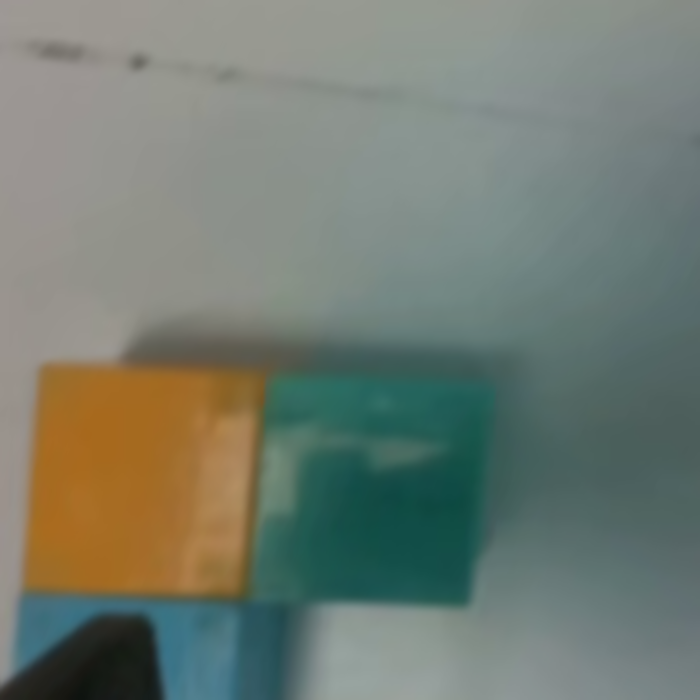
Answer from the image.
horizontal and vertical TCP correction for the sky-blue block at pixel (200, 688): 53 mm left, 52 mm down
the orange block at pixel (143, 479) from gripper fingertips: 100 mm
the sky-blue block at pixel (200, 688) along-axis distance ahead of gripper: 61 mm
